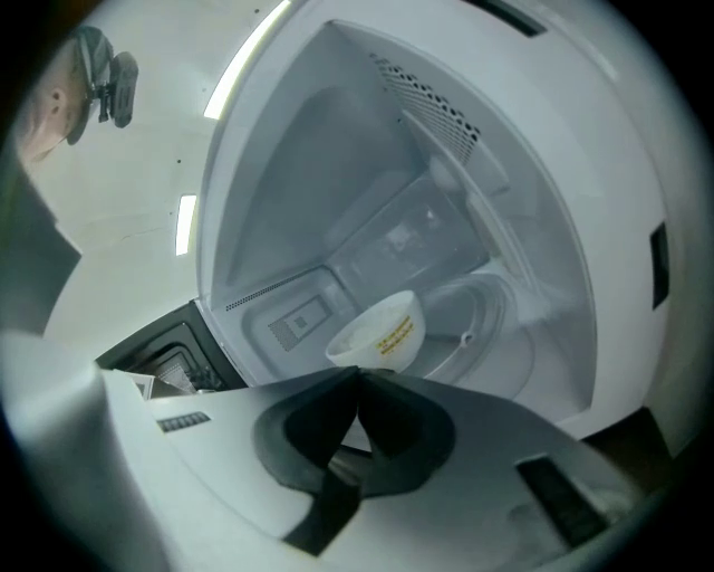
how far away is the point at (214, 217) from the camera in this shot
No need to be exact. Reply in plain English. The camera is 86 millimetres from the point at (214, 217).
Along the viewing direction, how far away is the point at (287, 179)? No need to be exact. Reply in plain English. Estimated at 92 millimetres.
Please tell me the depth of the point at (502, 232) as seen from the camera. No need to be exact. Reply in plain English. About 79 millimetres.
Judging from the image, how far is the point at (204, 322) from the point at (502, 232)? No need to be exact. Reply in plain English. 314 millimetres or so.
